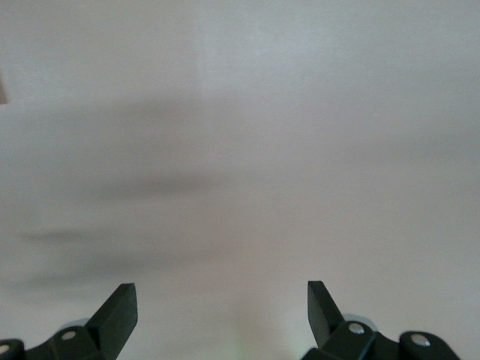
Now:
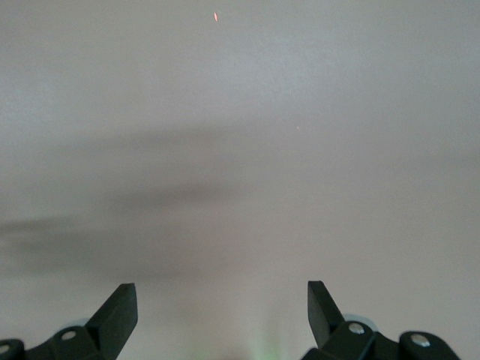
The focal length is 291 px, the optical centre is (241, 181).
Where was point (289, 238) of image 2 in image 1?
[354, 237]
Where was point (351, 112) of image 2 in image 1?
[436, 98]
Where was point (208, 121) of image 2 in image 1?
[275, 108]
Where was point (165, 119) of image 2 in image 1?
[224, 105]
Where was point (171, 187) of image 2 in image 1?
[227, 184]
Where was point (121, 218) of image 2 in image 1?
[168, 221]
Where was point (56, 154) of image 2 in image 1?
[90, 148]
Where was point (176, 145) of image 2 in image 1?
[236, 136]
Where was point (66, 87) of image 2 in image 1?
[103, 65]
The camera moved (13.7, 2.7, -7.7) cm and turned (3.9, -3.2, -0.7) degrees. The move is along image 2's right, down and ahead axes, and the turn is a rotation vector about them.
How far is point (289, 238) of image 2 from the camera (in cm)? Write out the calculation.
Match in image 1: (354, 237)
Lens distortion: small
Corrected for the turn = (354, 237) rotated by (-3.9, 3.2, 0.7) degrees = (374, 261)
Disparity in x = 374 − 289 = 85 px
Pixels from centre = 374 − 241 = 133 px
Depth = (focal length × move right − pixels from centre × move ahead) / disparity = (291 × 13.7 − 133 × (-7.7)) / 85 = (3986.7 − (-1024.1)) / 85 = 5010.8 / 85 = 59.0 cm
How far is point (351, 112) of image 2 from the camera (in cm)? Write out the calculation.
Match in image 1: (436, 98)
Lens distortion: small
Corrected for the turn = (436, 98) rotated by (-3.9, 3.2, 0.7) degrees = (458, 119)
Disparity in x = 458 − 351 = 107 px
Pixels from centre = 458 − 241 = 217 px
Depth = (focal length × move right − pixels from centre × move ahead) / disparity = (291 × 13.7 − 217 × (-7.7)) / 107 = (3986.7 − (-1670.9)) / 107 = 5657.6 / 107 = 52.9 cm
